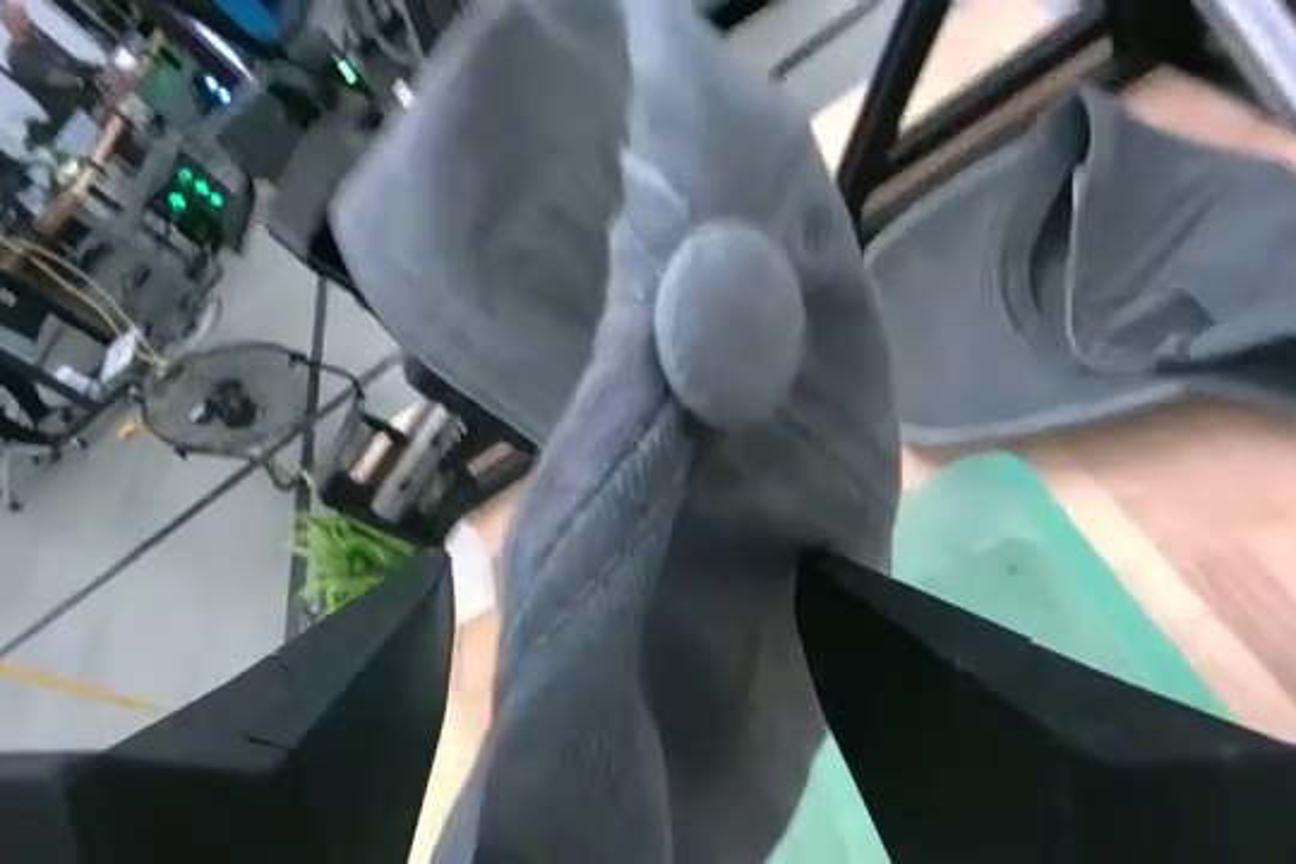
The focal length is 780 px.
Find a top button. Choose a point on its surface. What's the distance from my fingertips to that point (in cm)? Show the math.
Where the fingertips would meet: pixel (616, 576), depth ≈ 11.0 cm
Top button: pixel (733, 303), depth ≈ 8.3 cm
Ahead = object depth − fingertip depth = 8.3 − 11.0 = -2.7 cm
Right of the fingertips ≈ 1.0 cm
Down from the fingertips ≈ -3.4 cm
Straight-line distance = √(ahead² + right² + down²) = √((-2.7)² + 1.0² + (-3.4)²) = 4.5 cm
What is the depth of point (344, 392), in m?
2.869
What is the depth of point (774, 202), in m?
0.094
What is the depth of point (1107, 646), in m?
0.345
